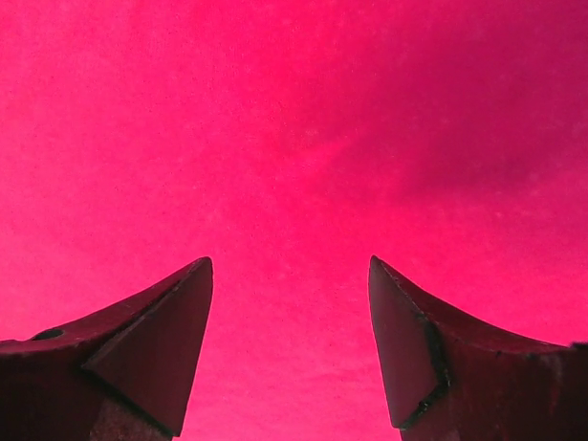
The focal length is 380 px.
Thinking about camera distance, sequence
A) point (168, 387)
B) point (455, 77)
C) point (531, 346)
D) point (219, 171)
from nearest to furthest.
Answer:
point (531, 346), point (168, 387), point (455, 77), point (219, 171)

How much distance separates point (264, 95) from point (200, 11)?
0.043m

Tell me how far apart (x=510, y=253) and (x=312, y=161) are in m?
0.103

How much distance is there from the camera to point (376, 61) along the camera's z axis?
15.1 centimetres

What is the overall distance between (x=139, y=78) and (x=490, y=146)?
0.163 metres

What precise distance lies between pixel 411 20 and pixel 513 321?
155mm

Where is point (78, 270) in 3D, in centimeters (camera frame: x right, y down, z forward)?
(-15.1, 3.5, 26.6)

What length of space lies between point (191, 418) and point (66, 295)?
0.475 feet

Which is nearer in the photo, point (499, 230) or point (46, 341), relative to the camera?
point (46, 341)

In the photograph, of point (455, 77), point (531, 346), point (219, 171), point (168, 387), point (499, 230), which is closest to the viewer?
point (531, 346)

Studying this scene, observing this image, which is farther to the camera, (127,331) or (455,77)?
(455,77)

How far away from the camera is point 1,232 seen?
269 mm

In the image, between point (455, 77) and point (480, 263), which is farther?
point (480, 263)

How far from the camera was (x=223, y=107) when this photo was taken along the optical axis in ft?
0.583

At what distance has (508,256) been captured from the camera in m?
0.176

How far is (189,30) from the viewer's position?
163 millimetres

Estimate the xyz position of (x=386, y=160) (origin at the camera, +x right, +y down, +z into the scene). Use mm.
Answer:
(42, -27, 169)

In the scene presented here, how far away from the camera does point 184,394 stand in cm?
11.6

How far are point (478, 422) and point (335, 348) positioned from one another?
7.13 inches

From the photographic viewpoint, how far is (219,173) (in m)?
0.196

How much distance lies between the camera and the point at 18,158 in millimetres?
230

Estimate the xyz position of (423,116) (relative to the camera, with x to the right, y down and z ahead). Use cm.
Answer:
(5.4, -4.4, 15.6)

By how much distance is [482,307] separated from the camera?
0.192 meters
